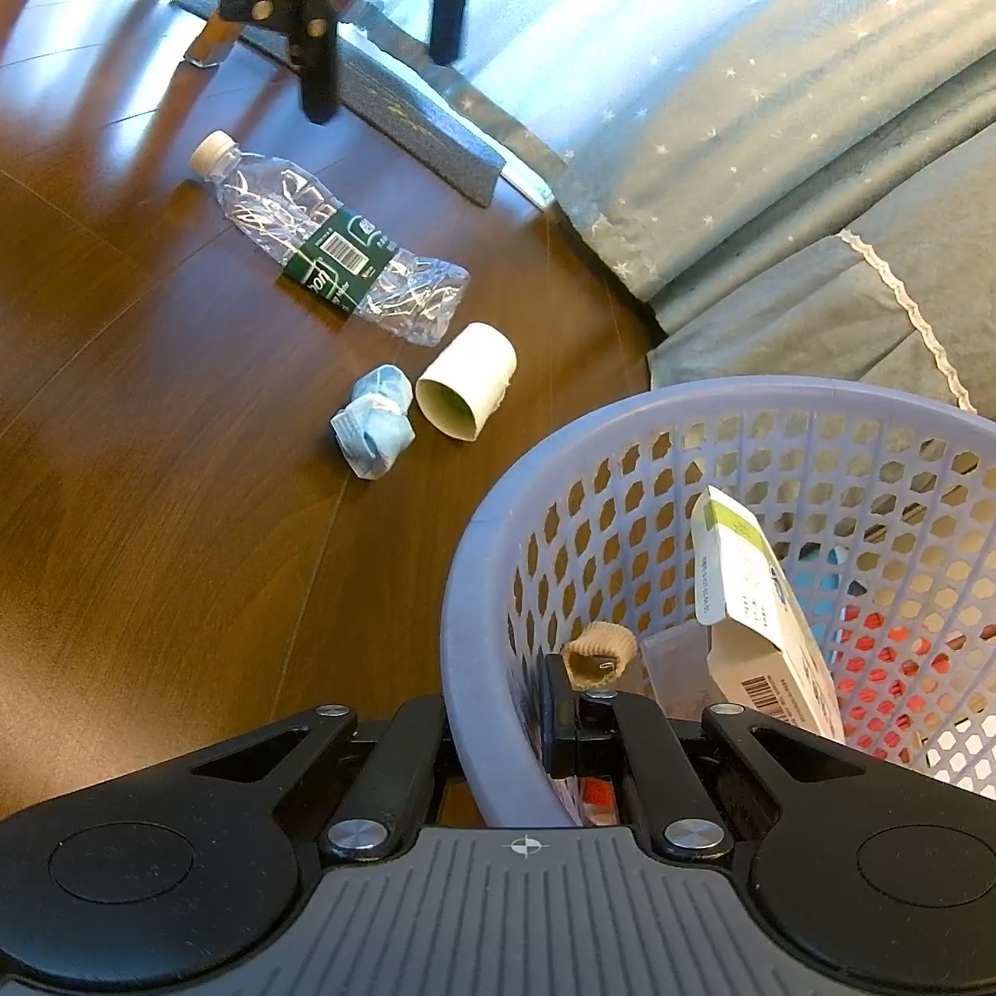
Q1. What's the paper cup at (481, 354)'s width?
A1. 2.3 in

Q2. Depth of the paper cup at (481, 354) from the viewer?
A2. 12.4 in

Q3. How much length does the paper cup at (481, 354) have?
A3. 3.4 in

